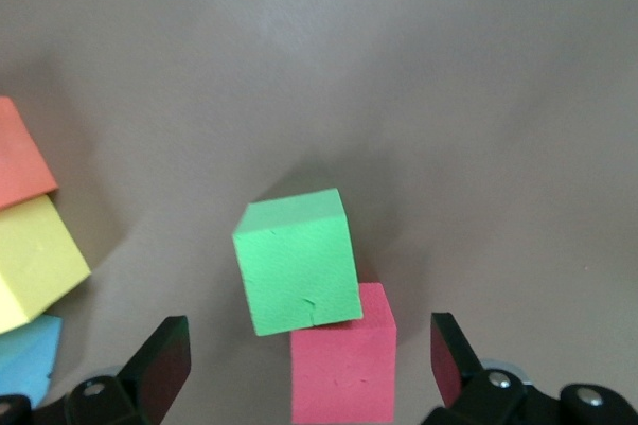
Suppose the picture were reflected as in a mirror. Where would the light blue block at (24, 350) sit relative to the gripper, right or left? right
Once the picture is rotated 180 degrees, which would have the smaller top-origin y pixel value, the red block at (24, 178) or the yellow block at (41, 265)? the yellow block
To approach the light blue block at (24, 350) from its side facing away from the gripper, should you come in from the right or left, in the camera's view? left
To get the yellow block at (41, 265) out of the picture by the longest sideways route, do I slide it right or left? right
From the camera's perspective, should a hand pushing the red block at (24, 178) sideways away from the gripper start on its right or left side? right
